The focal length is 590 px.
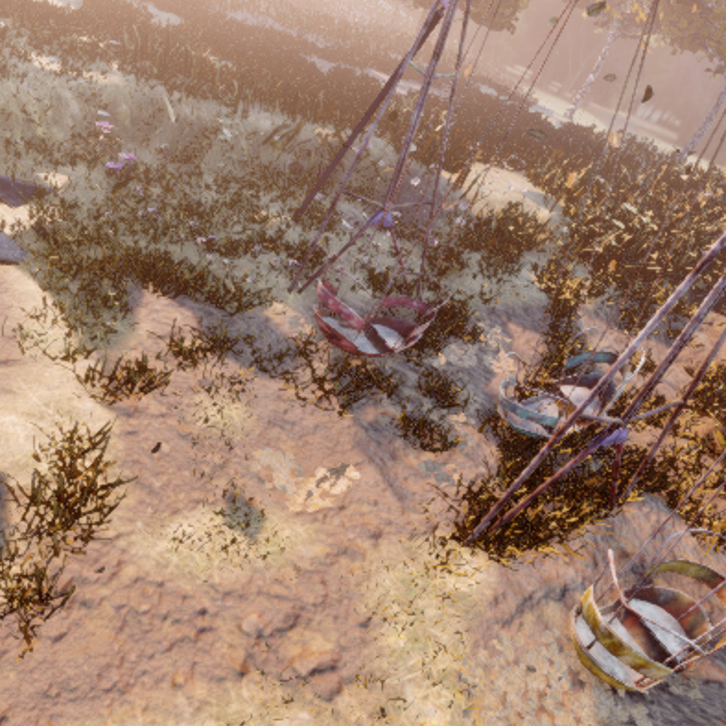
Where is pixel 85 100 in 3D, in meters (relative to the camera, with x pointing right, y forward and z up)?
(-6.94, 14.86, 6.52)

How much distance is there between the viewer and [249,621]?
5.56 metres

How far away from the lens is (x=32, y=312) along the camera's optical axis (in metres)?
8.45

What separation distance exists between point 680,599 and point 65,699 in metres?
6.75

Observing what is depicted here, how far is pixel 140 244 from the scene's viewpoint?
36.4ft

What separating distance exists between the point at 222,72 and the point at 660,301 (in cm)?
1438

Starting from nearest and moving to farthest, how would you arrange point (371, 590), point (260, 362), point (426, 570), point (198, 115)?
point (371, 590)
point (426, 570)
point (260, 362)
point (198, 115)

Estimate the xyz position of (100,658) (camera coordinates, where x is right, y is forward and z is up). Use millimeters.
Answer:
(-2248, 4876, -2536)

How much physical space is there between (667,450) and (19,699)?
10.3 m

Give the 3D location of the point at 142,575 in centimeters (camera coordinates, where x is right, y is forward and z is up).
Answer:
(-216, 562, -209)

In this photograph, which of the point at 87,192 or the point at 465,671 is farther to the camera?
the point at 87,192

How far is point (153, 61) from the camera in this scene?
61.2 feet

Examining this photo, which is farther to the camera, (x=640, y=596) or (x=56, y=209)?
(x=56, y=209)

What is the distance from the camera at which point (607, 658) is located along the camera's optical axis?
615cm

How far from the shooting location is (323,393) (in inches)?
365

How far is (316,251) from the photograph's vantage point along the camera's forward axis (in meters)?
13.0

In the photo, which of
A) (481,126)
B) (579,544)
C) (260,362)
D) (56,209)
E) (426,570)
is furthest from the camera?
(481,126)

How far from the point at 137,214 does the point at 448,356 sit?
666cm

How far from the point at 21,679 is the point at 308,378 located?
5.65 m

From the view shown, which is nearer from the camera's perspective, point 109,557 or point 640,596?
point 109,557

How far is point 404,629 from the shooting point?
589 cm

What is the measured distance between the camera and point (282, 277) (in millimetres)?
11598

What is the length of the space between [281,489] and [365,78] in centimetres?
2390
